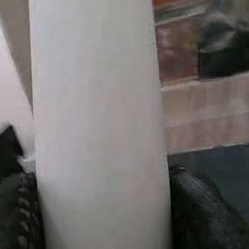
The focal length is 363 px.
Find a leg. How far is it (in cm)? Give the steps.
Location: (100, 187)
Edge pixels: (37, 180), (167, 174)
Span in pixels = √((167 - 37)² + (180 - 174)²) = 130 px
Actual span ≈ 2.9 cm
Depth = focal length · actual span / span in pixels = 363 · 2.9 / 130 = 8.1 cm
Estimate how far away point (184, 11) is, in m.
0.965
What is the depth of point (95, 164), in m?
0.075
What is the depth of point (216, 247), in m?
0.064
